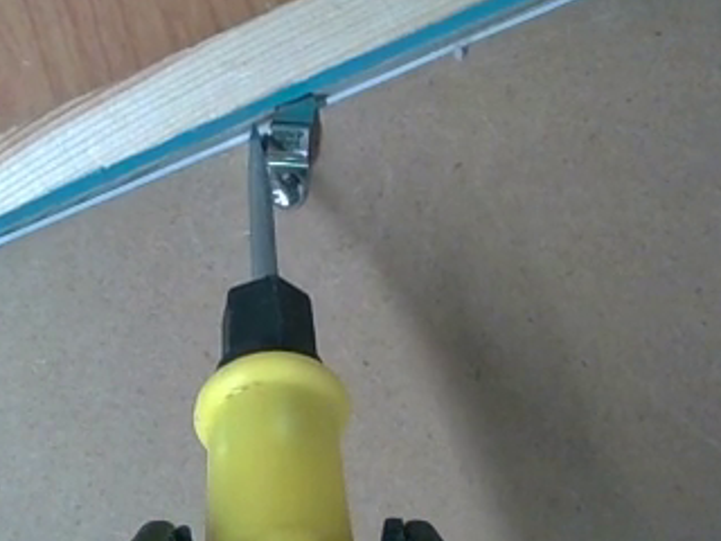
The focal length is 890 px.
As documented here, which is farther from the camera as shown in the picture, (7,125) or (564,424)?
(7,125)

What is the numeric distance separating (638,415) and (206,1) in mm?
114

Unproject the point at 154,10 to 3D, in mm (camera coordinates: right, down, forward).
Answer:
(-43, -54, 178)

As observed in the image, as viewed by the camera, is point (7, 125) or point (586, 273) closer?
point (586, 273)

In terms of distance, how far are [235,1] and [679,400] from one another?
11.2cm

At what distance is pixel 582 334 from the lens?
0.516 feet

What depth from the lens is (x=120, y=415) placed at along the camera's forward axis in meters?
0.164

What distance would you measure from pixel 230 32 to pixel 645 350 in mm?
93

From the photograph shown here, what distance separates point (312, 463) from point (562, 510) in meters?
0.073

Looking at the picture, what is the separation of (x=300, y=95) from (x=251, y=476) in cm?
8.6

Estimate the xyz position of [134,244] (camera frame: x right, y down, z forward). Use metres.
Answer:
(-0.043, -0.005, 0.166)

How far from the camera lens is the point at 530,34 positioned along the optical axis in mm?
163

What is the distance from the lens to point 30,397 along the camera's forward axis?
16.6cm

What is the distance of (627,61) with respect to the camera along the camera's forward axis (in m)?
0.161

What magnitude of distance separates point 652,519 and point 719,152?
0.064 metres

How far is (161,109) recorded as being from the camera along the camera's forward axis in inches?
6.34

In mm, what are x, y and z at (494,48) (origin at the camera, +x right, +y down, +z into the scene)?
(24, -41, 164)

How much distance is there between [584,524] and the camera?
15.5cm

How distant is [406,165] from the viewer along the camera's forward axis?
0.535 feet

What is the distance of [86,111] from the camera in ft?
0.535
